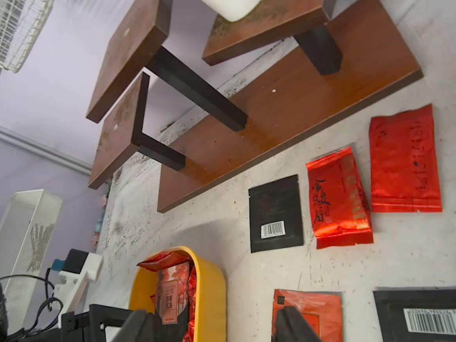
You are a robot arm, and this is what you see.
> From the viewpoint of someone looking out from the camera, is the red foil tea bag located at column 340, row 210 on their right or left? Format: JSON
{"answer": "right"}
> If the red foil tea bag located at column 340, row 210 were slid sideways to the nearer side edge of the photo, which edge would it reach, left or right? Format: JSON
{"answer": "right"}
